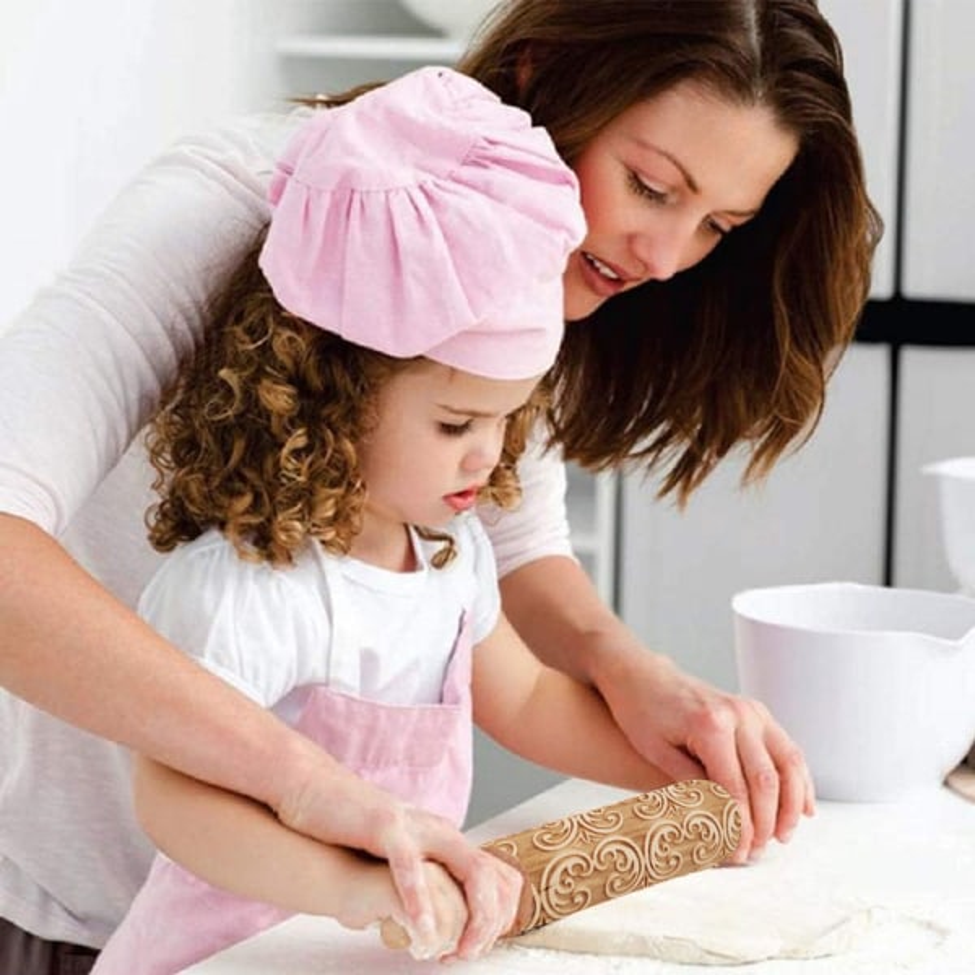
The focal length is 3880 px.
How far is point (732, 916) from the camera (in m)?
2.33
